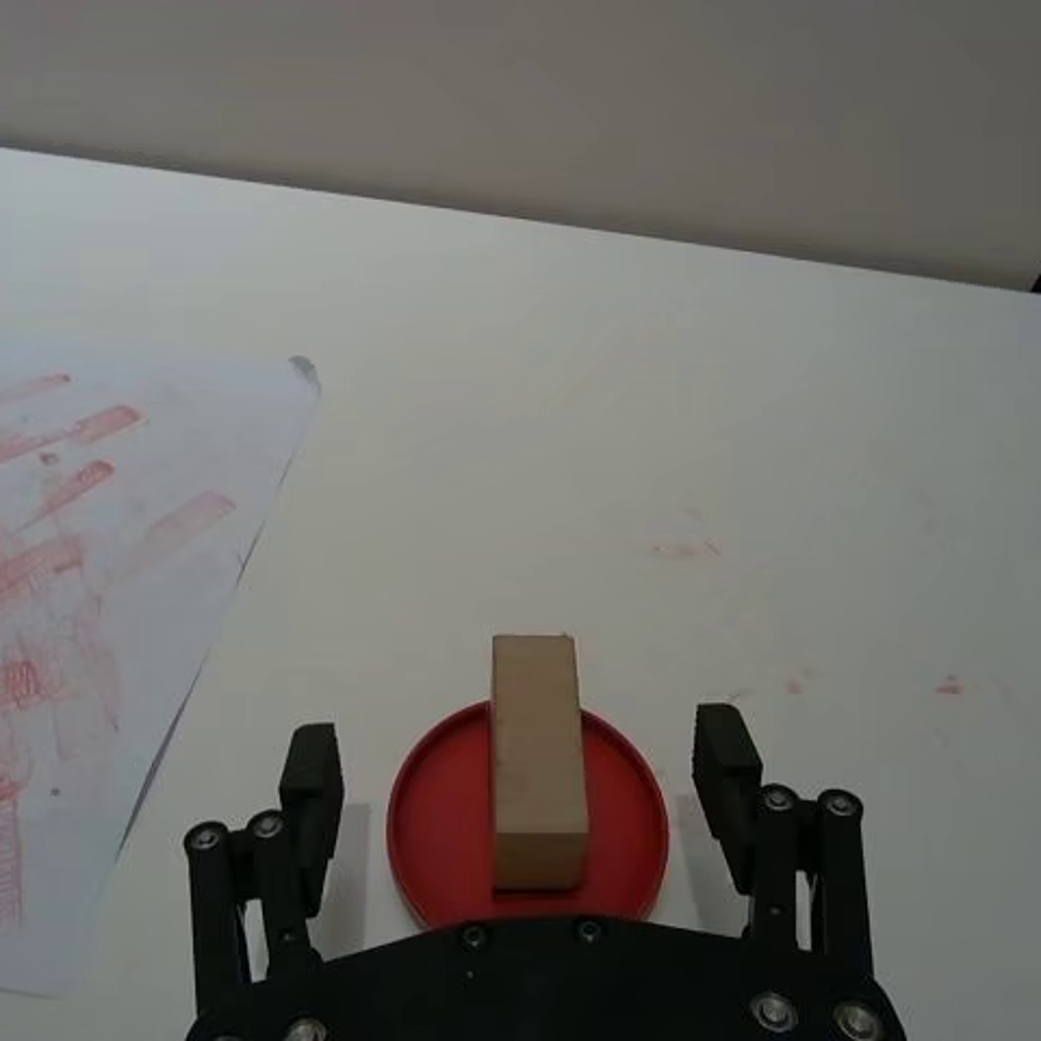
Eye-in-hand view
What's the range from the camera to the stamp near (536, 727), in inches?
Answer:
Roughly 7in.
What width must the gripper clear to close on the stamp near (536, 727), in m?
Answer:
Roughly 0.02m.
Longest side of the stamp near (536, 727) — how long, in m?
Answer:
It's about 0.05m long.
